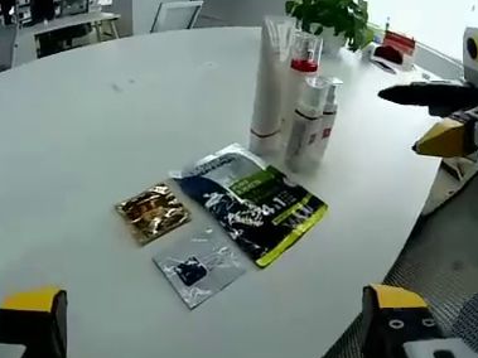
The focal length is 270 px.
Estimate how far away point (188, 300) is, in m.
0.204
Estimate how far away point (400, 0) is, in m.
1.502
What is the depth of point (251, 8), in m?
2.723
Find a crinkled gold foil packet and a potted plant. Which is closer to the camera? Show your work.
Crinkled gold foil packet: at (155, 212), depth ≈ 28.0 cm
Potted plant: at (334, 10), depth ≈ 80.7 cm
Comparison: 28.0 < 80.7
Closer to the camera: crinkled gold foil packet
